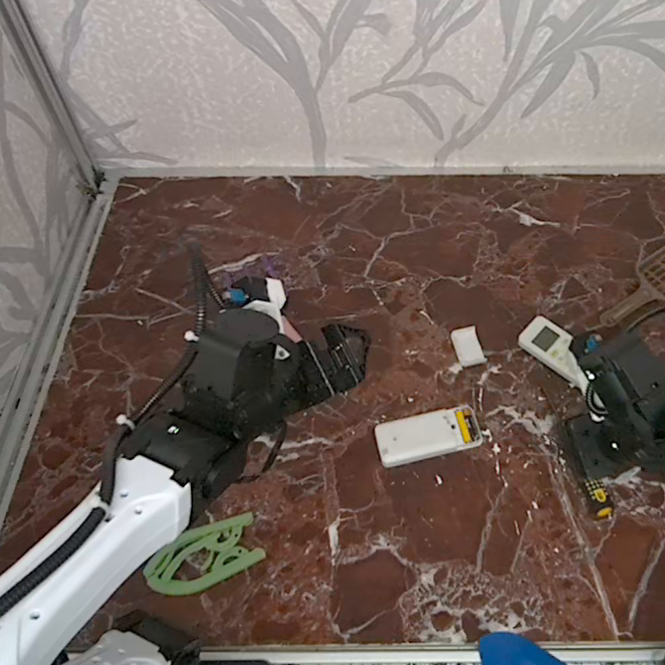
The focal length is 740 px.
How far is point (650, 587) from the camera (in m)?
0.83
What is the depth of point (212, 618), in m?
0.81
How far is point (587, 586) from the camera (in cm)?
83.4
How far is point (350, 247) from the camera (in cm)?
115.2
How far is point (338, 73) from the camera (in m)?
1.15
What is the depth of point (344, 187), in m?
1.24
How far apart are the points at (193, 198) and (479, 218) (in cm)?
47.0
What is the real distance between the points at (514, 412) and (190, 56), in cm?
70.3
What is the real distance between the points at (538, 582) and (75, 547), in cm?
53.5
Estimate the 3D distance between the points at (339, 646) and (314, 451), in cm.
22.4
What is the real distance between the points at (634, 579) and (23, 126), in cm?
102.8
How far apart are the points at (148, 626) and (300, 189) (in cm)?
71.1
